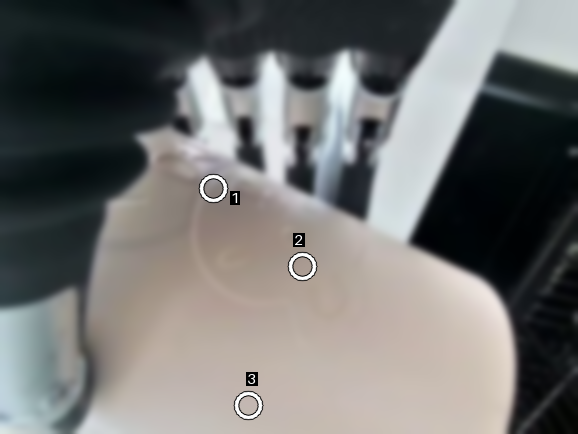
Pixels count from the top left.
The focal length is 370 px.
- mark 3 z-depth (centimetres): 7.7
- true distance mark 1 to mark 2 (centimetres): 2.9
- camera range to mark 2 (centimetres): 8.8
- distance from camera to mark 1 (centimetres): 9.0
